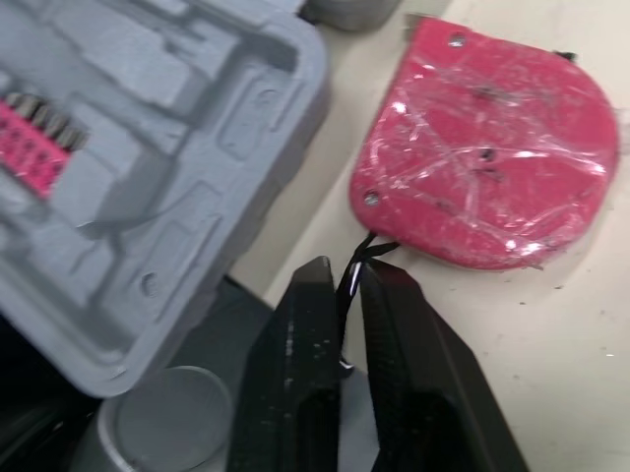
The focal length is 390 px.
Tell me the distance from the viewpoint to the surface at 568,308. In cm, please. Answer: 9.4 cm
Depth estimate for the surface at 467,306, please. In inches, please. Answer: 3.9 in
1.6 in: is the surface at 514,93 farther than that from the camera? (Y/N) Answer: Y
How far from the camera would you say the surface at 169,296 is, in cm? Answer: 10.2 cm
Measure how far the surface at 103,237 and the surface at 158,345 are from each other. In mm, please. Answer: 43 mm
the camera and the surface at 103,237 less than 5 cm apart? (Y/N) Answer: N
